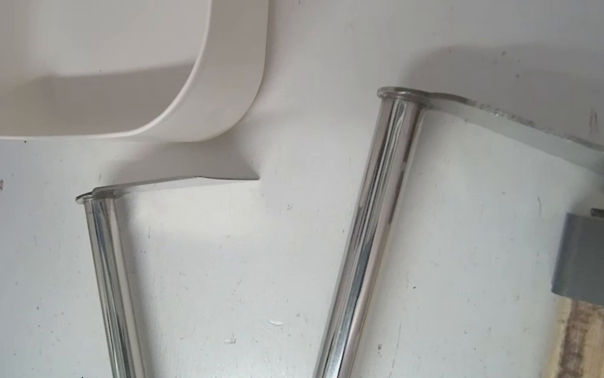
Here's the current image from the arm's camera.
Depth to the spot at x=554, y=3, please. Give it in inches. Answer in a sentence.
The estimated depth of the spot at x=554, y=3 from the camera is 8.2in.
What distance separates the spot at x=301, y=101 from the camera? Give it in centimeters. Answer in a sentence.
The spot at x=301, y=101 is at a depth of 24.4cm.
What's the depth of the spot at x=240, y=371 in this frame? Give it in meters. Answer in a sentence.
In camera coordinates, the spot at x=240, y=371 has a depth of 0.252m.
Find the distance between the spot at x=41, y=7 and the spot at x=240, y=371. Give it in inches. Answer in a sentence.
distance from the spot at x=41, y=7 to the spot at x=240, y=371 is roughly 12.8in
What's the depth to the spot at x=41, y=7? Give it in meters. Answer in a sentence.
The spot at x=41, y=7 is at a depth of 0.314m.
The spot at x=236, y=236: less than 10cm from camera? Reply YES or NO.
NO.
